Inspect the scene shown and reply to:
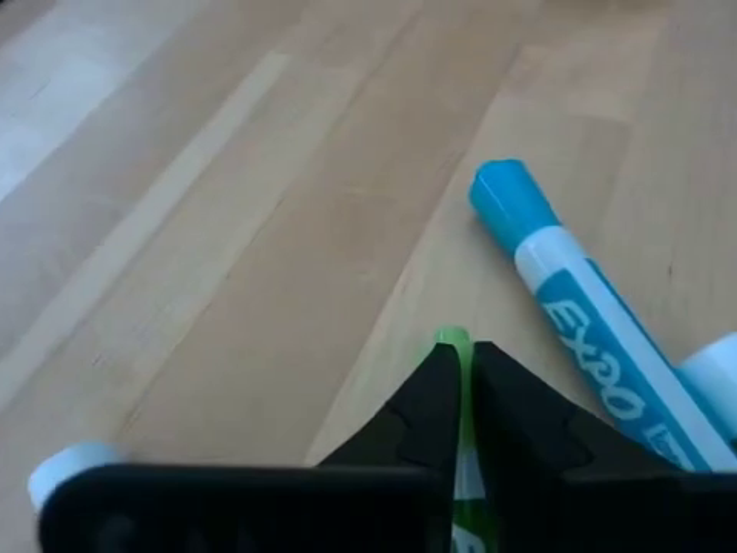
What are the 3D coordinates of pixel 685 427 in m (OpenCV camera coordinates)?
(0.059, 0.028, 0.088)

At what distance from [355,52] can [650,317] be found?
122 mm

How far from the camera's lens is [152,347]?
124mm

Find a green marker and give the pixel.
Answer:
(452, 341)

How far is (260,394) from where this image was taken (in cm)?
11.5

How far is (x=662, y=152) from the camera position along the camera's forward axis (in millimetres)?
130

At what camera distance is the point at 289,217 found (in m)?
0.14

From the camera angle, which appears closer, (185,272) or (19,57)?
(185,272)

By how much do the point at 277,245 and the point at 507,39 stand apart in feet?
0.33

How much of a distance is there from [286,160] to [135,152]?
47 mm

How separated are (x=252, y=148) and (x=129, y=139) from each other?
40 millimetres

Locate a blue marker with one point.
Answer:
[570, 314]

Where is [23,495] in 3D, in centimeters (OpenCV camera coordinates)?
(-7.4, 4.7, 11.1)

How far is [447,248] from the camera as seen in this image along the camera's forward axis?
4.97 inches

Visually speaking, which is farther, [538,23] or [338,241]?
[538,23]

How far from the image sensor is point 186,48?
6.93 inches

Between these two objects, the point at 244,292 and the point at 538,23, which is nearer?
the point at 244,292

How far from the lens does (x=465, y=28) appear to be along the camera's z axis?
165 millimetres

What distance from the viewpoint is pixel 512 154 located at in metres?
0.14
